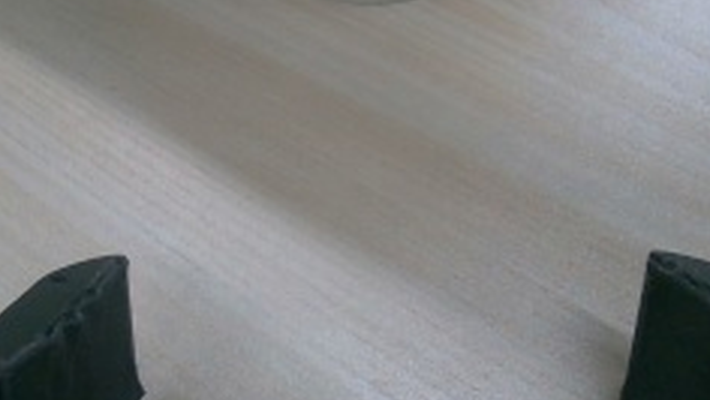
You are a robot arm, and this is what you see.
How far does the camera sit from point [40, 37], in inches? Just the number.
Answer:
6.1
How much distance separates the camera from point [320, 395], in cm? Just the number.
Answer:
10.6
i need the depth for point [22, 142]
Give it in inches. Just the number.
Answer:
5.4
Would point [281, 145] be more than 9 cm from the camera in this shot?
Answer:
Yes.
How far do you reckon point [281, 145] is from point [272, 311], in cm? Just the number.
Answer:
3.7
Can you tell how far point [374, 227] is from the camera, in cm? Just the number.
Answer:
12.3
